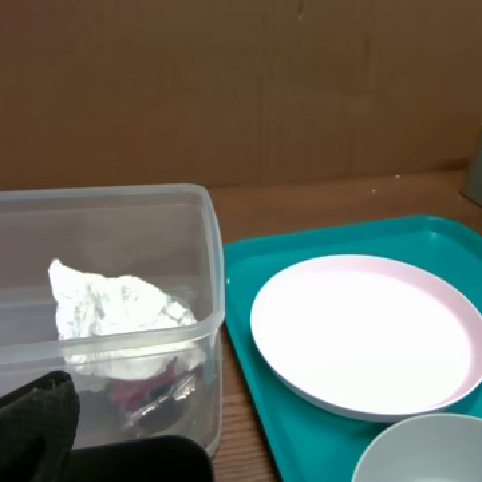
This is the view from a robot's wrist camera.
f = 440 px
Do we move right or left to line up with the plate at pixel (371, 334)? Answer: right
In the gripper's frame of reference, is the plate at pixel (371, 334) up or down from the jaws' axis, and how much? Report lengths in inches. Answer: 6.0 down
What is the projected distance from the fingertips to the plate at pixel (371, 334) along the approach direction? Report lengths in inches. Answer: 8.6
